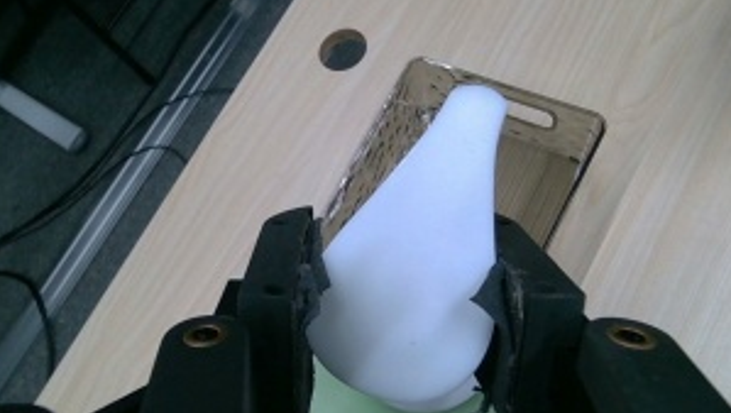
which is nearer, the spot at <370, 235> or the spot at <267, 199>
the spot at <370, 235>
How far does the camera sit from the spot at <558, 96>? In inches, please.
18.5 inches
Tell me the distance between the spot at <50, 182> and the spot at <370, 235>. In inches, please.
60.6 inches
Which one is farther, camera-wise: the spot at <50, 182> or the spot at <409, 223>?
the spot at <50, 182>
